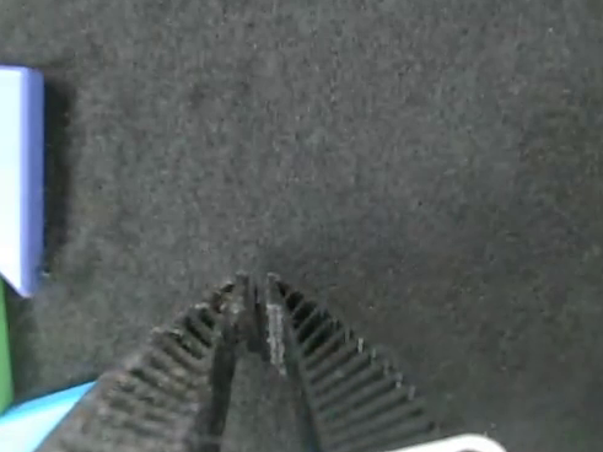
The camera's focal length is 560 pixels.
At what distance from the camera does pixel <468, 146> appear? Roughly is fine.
Answer: Approx. 0.13 m.
Would pixel <195, 370> be farther from the viewpoint than pixel <439, 183>? Yes or no?
Answer: No.
Is the separation between pixel <334, 9> and the camera under 0.2 m? Yes or no?
Answer: Yes.
distance camera pixel <435, 331>
Roughly is fine.
Answer: Approx. 0.13 m.
